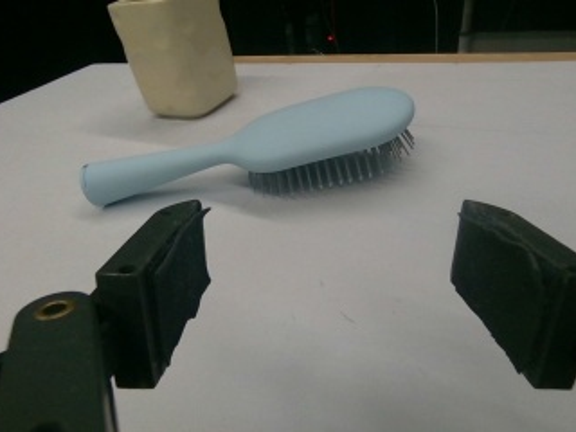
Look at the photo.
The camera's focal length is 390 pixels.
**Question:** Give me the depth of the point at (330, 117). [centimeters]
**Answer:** 23.0 centimetres

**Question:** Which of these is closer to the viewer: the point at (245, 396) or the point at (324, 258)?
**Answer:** The point at (245, 396)

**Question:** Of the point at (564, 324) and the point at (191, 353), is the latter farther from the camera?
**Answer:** Yes

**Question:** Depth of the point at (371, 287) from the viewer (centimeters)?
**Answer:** 18.0 centimetres

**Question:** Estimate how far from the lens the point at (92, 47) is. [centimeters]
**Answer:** 81.3 centimetres

